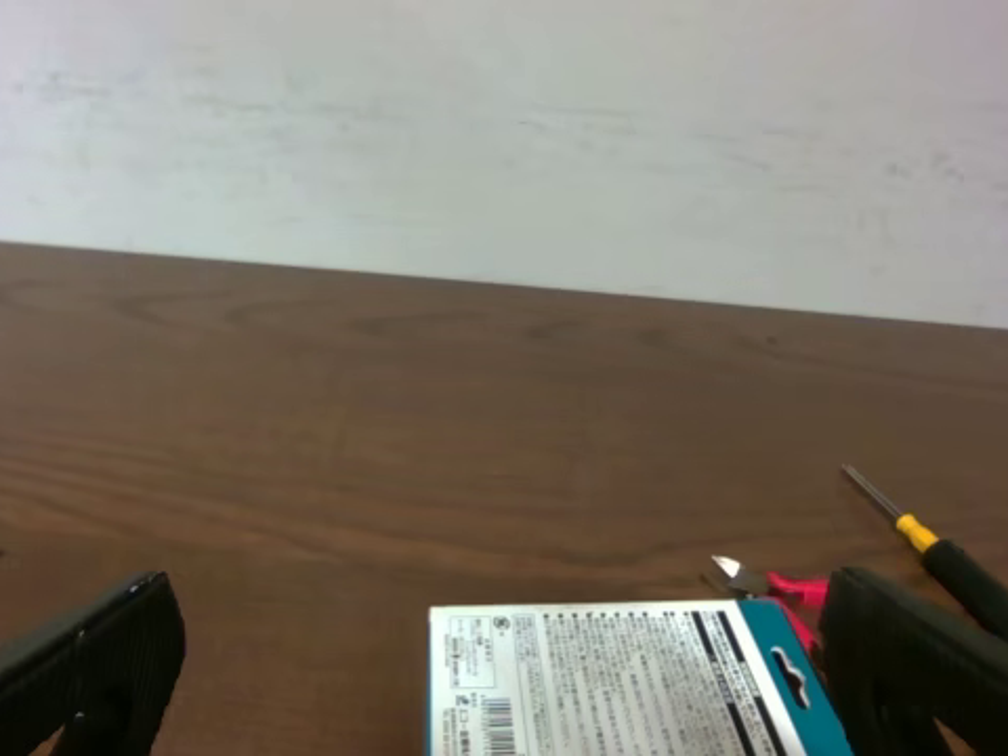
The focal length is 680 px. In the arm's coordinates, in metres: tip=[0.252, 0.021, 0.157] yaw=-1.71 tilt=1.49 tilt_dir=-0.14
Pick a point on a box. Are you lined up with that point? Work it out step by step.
Box: pixel (631, 677)
Spot straight below the gripper: below the picture
Error right in the picture ≈ 0.058 m
Error up in the picture ≈ 0.103 m
Picture right, in the arm's axes = (cos(yaw), sin(yaw)) = (cos(-1.71), sin(-1.71)) = (-0.139, -0.990)
Picture up, in the arm's axes = (-sin(yaw), cos(yaw)) = (0.990, -0.139)
Move = error right · picture right + error up · picture up = 0.058 · (-0.139, -0.990) + 0.103 · (0.990, -0.139) = (0.094, -0.072) m
New position = tip + move = (0.252, 0.021) + (0.094, -0.072) = (0.346, -0.051) m
Length of the move = √(0.094² + (-0.072)²) = 0.118 m
Lined up (within 0.02 m)? 0.118 ≥ 0.02, so no
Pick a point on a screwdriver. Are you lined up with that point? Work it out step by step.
Screwdriver: pixel (967, 568)
Spot straight below the gripper: below the picture
Error right in the picture ≈ 0.235 m
Error up in the picture ≈ 0.176 m
Picture right, in the arm's axes = (cos(yaw), sin(yaw)) = (cos(-1.71), sin(-1.71)) = (-0.139, -0.990)
Picture up, in the arm's axes = (-sin(yaw), cos(yaw)) = (0.990, -0.139)
Move = error right · picture right + error up · picture up = 0.235 · (-0.139, -0.990) + 0.176 · (0.990, -0.139) = (0.142, -0.257) m
New position = tip + move = (0.252, 0.021) + (0.142, -0.257) = (0.394, -0.236) m
Length of the move = √(0.142² + (-0.257)²) = 0.294 m
Lined up (within 0.02 m)? 0.294 ≥ 0.02, so no
